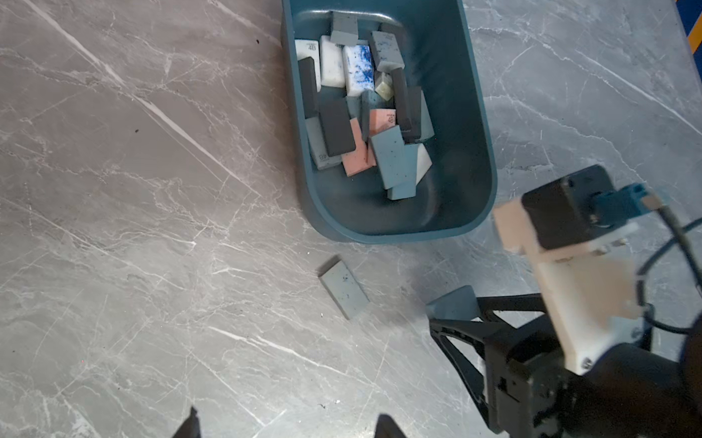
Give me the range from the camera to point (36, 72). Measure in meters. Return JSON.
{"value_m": 0.243}
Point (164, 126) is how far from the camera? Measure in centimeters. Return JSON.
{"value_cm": 27.4}
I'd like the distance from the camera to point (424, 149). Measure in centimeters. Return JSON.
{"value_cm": 34.6}
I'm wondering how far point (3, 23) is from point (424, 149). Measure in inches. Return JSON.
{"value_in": 14.9}
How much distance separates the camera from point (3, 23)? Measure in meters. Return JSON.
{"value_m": 0.241}
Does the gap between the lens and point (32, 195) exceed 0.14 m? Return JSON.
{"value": true}
